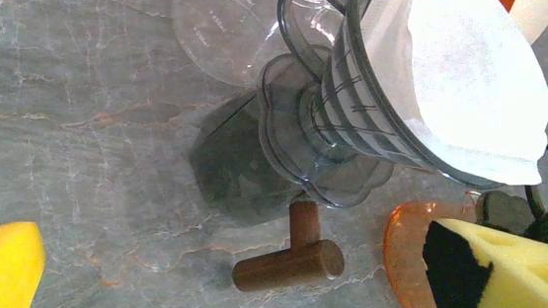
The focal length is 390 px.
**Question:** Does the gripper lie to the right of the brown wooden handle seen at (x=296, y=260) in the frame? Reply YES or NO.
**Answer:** NO.

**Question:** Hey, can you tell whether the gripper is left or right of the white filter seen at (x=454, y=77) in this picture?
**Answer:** Left.

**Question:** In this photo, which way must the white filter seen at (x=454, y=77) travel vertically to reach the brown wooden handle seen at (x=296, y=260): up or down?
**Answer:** Down.

